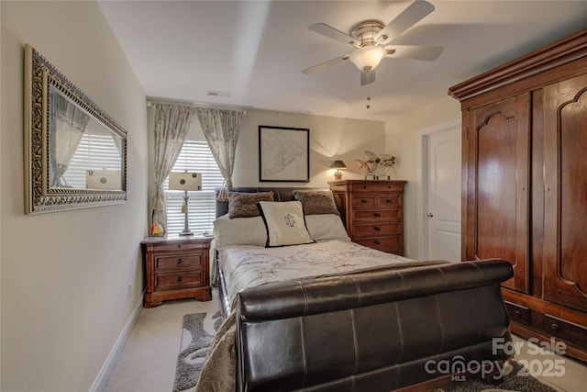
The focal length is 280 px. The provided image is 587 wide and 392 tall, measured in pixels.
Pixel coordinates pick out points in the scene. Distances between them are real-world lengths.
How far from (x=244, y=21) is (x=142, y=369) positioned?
2.59m

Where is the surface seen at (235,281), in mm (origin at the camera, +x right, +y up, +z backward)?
(-419, -613, -2008)

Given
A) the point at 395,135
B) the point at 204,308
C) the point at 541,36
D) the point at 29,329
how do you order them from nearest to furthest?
the point at 29,329 → the point at 541,36 → the point at 204,308 → the point at 395,135

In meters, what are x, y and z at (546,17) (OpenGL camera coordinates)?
(1.82, 1.28, -2.01)

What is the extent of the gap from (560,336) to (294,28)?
3.05 metres

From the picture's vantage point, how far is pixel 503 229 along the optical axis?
2461 millimetres

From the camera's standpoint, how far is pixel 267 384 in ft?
3.98

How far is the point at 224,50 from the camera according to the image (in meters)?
2.40

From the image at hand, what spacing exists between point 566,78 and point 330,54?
177 cm

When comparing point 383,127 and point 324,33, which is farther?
point 383,127

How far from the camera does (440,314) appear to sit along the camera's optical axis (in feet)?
5.14

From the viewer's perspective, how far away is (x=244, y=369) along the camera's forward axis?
3.94ft

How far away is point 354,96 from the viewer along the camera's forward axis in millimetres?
3578

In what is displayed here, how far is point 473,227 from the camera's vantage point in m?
2.73

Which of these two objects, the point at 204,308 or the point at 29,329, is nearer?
the point at 29,329

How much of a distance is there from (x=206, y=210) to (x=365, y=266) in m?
2.59

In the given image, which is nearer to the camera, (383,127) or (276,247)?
(276,247)

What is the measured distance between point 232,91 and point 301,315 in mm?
2860

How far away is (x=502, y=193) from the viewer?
2.47m

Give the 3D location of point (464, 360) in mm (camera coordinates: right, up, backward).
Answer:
(999, -959, -1631)

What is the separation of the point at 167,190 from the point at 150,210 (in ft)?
1.09

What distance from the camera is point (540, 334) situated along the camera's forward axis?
87.2 inches

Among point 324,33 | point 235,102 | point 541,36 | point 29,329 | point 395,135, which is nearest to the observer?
point 29,329
